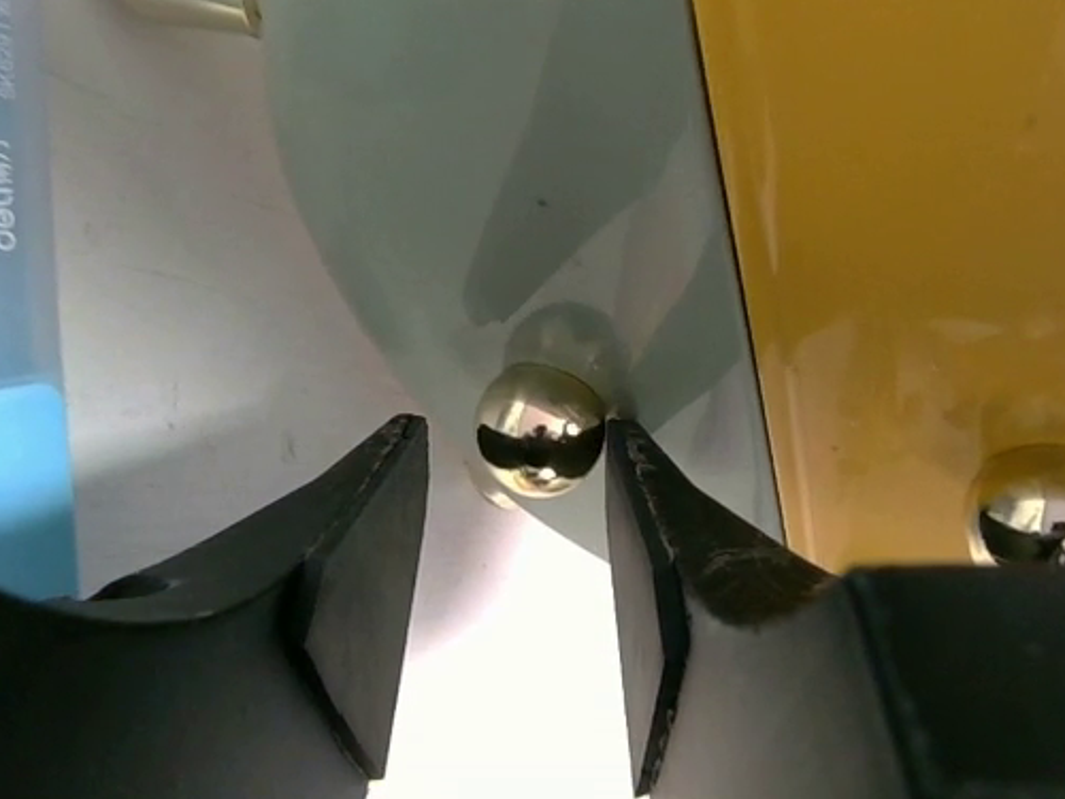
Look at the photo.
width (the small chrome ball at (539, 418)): 0.8 inches.
